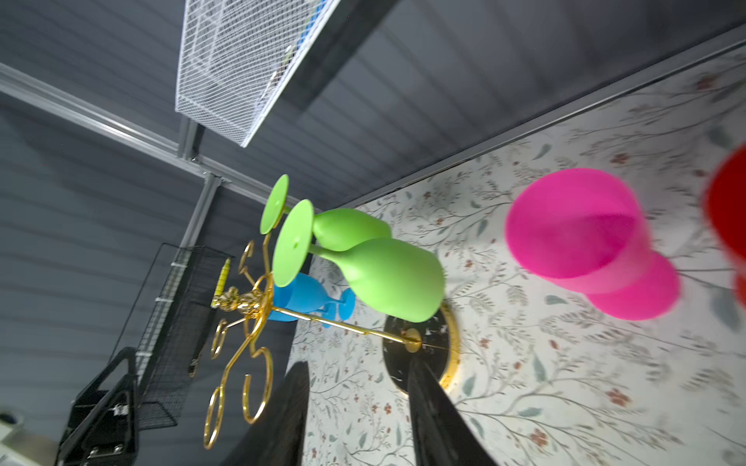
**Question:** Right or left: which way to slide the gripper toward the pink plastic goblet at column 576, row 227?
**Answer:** Easy: right.

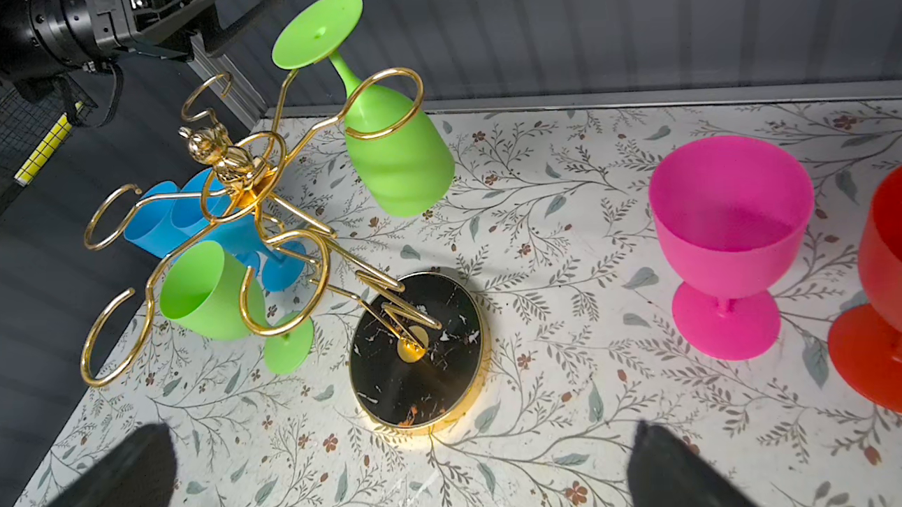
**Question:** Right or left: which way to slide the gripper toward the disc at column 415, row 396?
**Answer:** Easy: right.

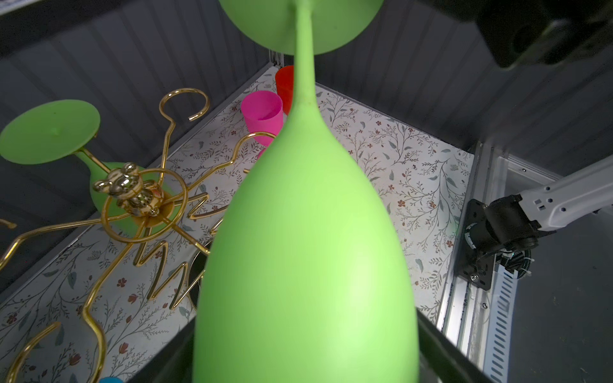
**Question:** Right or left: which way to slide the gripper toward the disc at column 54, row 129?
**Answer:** Easy: left.

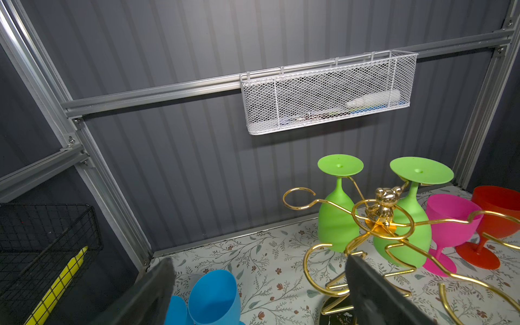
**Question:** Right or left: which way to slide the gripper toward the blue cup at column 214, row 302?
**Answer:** Easy: left.

